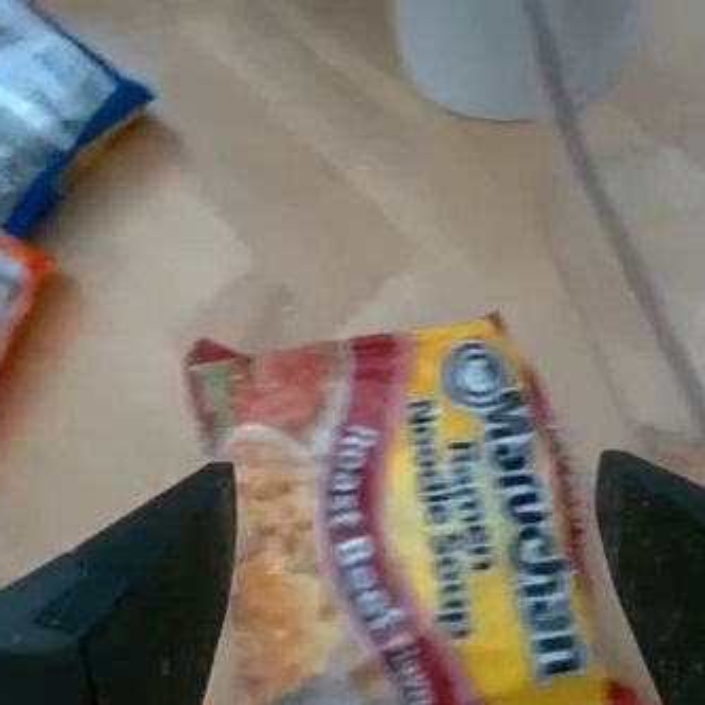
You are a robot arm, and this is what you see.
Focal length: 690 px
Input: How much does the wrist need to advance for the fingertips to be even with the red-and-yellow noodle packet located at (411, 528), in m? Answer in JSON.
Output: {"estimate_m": 0.066}
